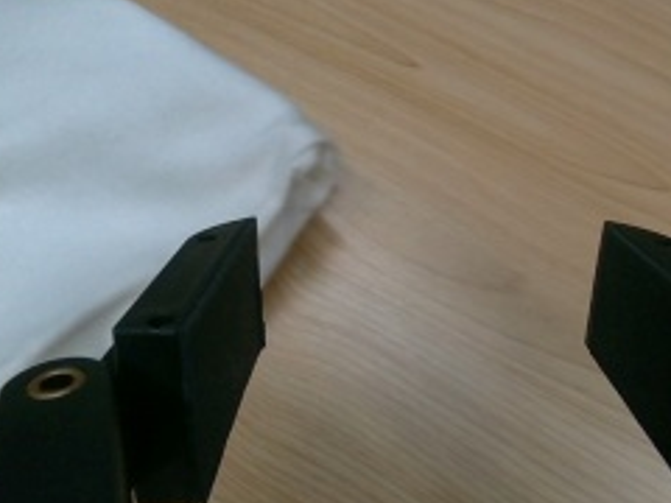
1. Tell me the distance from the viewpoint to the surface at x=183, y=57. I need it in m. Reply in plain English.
The distance between the lens and the surface at x=183, y=57 is 0.172m.
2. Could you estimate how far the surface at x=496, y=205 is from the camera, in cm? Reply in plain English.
The surface at x=496, y=205 appears at a camera distance of 19.4cm.
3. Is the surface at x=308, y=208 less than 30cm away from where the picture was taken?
yes
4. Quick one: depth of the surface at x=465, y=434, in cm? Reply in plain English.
The surface at x=465, y=434 is at a depth of 15.9cm.
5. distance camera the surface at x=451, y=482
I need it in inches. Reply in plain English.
Seen from the camera, the surface at x=451, y=482 lies at a depth of 6.0in.
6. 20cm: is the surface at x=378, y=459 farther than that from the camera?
no
